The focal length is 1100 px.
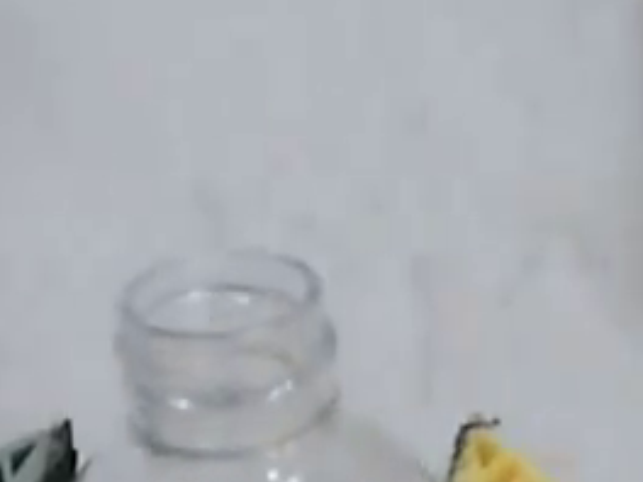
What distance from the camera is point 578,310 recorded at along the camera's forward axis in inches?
9.60

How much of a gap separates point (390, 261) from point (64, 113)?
0.253 feet

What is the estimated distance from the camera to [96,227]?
23.7 cm

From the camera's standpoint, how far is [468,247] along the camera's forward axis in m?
0.240

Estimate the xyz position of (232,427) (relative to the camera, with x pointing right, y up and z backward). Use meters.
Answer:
(-0.010, -0.020, -0.120)

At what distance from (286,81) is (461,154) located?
4.0 centimetres

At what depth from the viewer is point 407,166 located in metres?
0.237

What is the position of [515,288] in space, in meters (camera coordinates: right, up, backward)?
(0.041, -0.010, -0.242)

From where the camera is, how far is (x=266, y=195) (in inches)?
9.32

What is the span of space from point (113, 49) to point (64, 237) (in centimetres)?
4.2

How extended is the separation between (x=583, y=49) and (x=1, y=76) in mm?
121

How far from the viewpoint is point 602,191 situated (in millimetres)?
239

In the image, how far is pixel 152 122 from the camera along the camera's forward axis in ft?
0.764

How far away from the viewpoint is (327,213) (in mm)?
238

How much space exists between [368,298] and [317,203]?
0.078 ft

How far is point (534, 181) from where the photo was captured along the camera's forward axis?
23.8 centimetres

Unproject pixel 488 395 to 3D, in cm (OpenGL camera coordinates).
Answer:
(3.6, -3.4, -24.7)

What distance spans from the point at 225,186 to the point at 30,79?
4.7 cm
